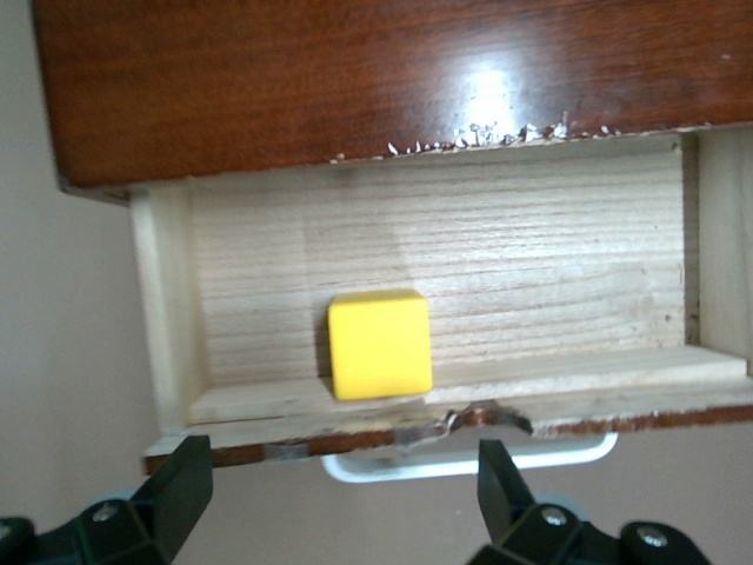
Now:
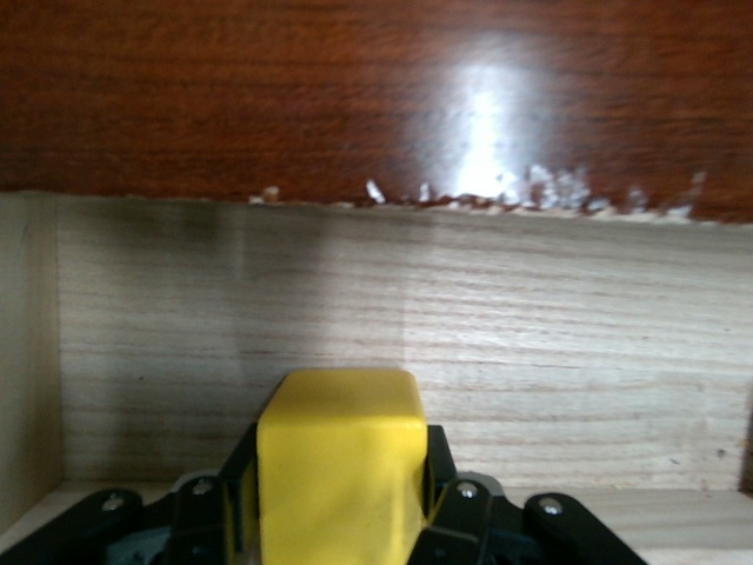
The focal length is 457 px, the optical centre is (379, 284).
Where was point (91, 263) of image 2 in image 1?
[215, 238]
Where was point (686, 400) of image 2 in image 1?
[634, 282]
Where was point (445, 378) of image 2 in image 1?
[458, 286]
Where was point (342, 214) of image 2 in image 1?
[374, 179]
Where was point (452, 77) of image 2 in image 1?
[425, 84]
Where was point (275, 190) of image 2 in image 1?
[342, 155]
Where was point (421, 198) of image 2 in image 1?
[418, 149]
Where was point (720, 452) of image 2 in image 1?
[667, 317]
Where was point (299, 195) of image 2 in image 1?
[354, 156]
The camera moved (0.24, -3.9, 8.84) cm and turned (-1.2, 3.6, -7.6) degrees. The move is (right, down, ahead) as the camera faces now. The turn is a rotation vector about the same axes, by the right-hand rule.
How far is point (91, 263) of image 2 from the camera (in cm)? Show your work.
In image 1: (215, 238)
Lens distortion: small
Without the rotation = (215, 238) rotated by (1.2, -3.6, 7.6) degrees = (190, 203)
Parallax in x = 190 - 91 = 99 px
Pixels from centre = 190 - 379 = -189 px
Depth = (focal length * move right - pixels from centre * move ahead) / parallax = (457 * 0.24 - (-189) * 8.84) / 99 = (109.68 - (-1670.76)) / 99 = 1780.44 / 99 = 18.0 cm
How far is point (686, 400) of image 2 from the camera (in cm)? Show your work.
In image 1: (634, 282)
Lens distortion: small
Without the rotation = (634, 282) rotated by (1.2, -3.6, 7.6) degrees = (596, 303)
Parallax in y = 303 - 400 = -97 px
Pixels from centre = 303 - 284 = 19 px
Depth = (focal length * move down - pixels from centre * move ahead) / parallax = (457 * (-3.9) - 19 * 8.84) / (-97) = (-1782.3 - 167.96) / (-97) = -1950.26 / (-97) = 20.1 cm
